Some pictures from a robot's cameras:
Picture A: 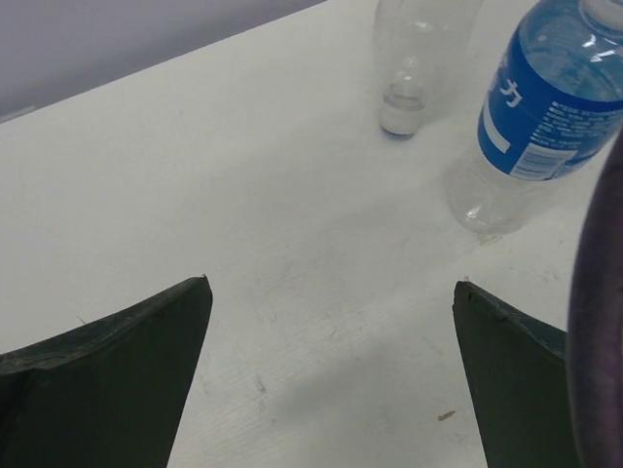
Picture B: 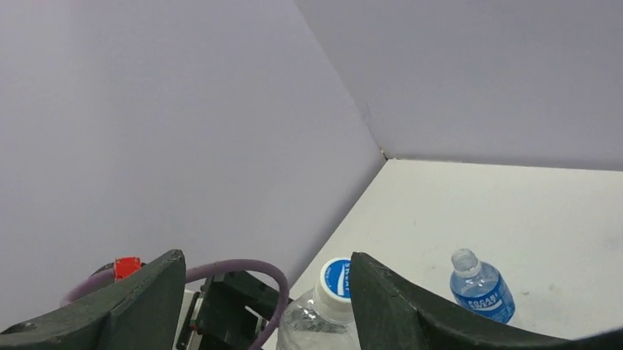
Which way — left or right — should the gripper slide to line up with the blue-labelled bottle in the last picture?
right
